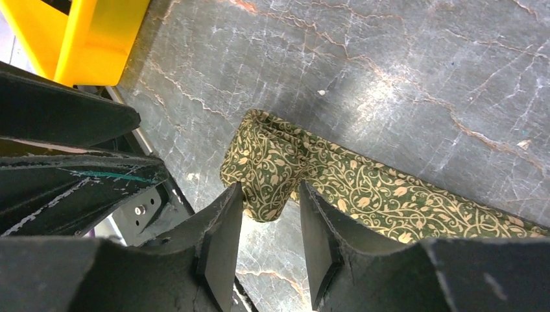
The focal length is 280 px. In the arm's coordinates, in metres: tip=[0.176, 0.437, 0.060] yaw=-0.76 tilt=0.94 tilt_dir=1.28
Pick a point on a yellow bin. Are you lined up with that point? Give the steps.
Yellow bin: pixel (77, 45)
Where the gripper would land if lowered vertically: (270, 188)
Error right in the picture ≈ -0.188 m
Error up in the picture ≈ 0.103 m
Picture right, in the arm's axes = (cos(yaw), sin(yaw)) = (cos(-0.76), sin(-0.76)) = (0.725, -0.689)
Picture up, in the arm's axes = (-sin(yaw), cos(yaw)) = (0.689, 0.725)
Move = error right × picture right + error up × picture up = -0.188 × (0.725, -0.689) + 0.103 × (0.689, 0.725) = (-0.065, 0.204) m
New position = tip + move = (0.176, 0.437) + (-0.065, 0.204) = (0.111, 0.641) m
Distance to move = √((-0.065)² + 0.204²) = 0.214 m
Lined up (within 0.02 m)? 0.214 ≥ 0.02, so no
